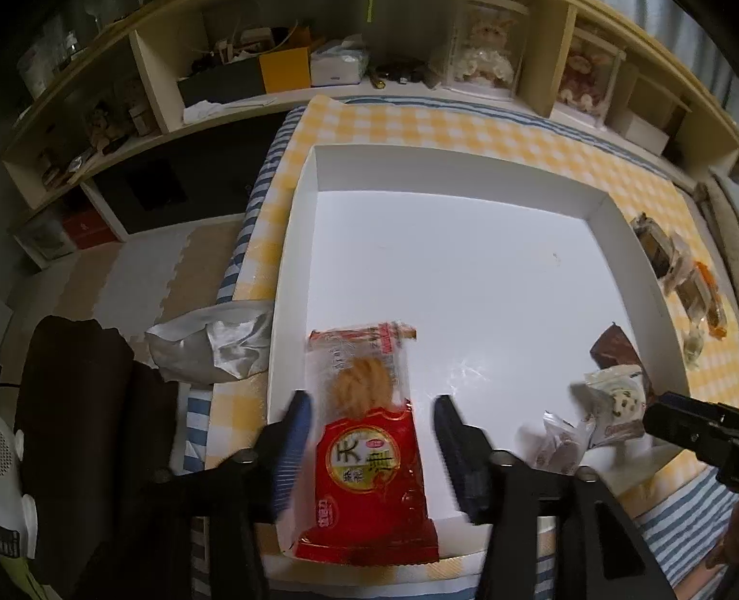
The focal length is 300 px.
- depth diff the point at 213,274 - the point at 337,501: 17 inches.
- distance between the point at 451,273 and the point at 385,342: 4 inches.
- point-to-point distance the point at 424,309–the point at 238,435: 6 inches.
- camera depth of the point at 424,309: 8 inches.
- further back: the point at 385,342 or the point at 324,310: The point at 324,310.
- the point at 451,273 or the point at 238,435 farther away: The point at 451,273.
